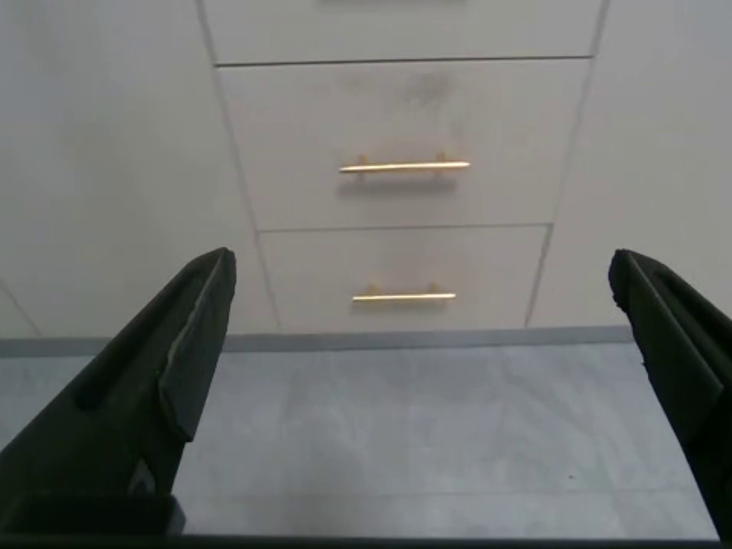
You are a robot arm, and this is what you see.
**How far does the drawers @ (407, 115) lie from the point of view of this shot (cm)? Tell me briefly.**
Roughly 56.2 centimetres.

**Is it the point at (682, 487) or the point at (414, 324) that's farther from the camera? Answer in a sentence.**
That's the point at (414, 324).

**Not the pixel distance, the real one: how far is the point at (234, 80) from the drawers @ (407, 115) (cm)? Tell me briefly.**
Best guess: 19.2 centimetres.

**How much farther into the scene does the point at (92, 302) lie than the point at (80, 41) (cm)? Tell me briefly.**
Roughly 27.7 centimetres farther from the camera.

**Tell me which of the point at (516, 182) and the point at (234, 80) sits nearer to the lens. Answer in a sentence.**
The point at (234, 80) is nearer the lens.

